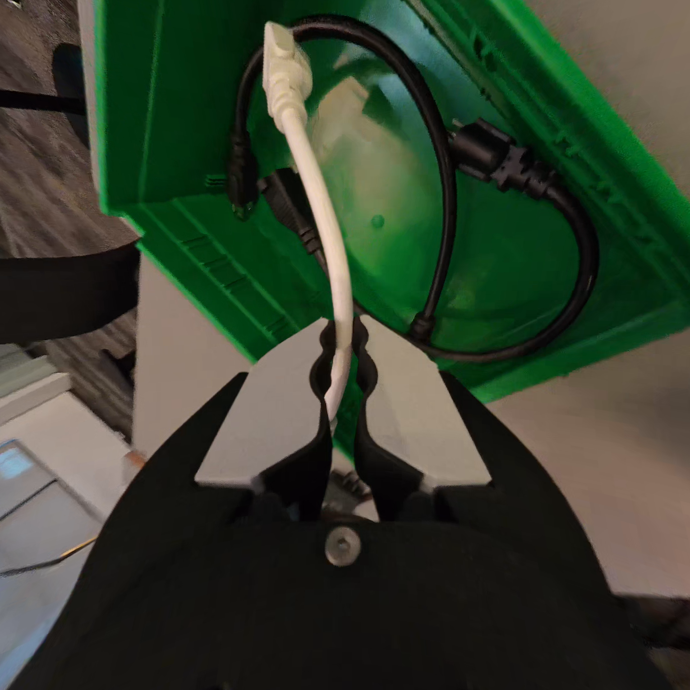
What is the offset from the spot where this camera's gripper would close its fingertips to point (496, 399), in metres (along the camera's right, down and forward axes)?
(0.104, 0.048, 0.057)

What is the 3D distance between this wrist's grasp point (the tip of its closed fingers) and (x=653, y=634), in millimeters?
2084

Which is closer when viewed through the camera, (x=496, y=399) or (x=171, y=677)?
(x=171, y=677)

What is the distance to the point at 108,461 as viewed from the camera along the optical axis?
3.83 metres

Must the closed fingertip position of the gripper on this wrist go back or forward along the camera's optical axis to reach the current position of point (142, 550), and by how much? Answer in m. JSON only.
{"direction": "back", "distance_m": 0.091}

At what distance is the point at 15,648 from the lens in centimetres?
279.6

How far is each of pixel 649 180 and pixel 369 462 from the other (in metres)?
0.11

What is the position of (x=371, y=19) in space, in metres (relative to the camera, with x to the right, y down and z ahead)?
(0.015, -0.187, 0.166)

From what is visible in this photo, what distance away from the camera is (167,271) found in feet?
0.69

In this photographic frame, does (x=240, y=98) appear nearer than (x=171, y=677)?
No

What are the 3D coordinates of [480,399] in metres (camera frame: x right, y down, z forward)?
(0.095, 0.038, 0.204)

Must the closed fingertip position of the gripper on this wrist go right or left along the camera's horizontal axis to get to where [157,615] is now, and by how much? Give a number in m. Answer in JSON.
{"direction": "left", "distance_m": 0.027}

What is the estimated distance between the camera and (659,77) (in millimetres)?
132

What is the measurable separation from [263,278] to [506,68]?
20.3cm

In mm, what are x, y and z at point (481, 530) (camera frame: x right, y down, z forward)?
(26, 35, 54)

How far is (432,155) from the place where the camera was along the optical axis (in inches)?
7.33

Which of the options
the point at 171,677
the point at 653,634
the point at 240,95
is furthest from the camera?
the point at 653,634

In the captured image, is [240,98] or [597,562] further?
[240,98]

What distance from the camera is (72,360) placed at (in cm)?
336.9

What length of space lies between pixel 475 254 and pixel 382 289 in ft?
0.25

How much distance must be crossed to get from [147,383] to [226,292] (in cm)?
70.8

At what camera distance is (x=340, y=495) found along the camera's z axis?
1.763 ft

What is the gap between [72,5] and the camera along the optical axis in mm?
1071

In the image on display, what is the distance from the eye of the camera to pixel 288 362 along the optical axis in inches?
3.82

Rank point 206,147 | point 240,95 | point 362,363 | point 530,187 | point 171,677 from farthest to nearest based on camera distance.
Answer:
1. point 206,147
2. point 240,95
3. point 530,187
4. point 362,363
5. point 171,677

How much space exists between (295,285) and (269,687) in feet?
0.85

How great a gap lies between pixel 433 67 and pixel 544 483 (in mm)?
213
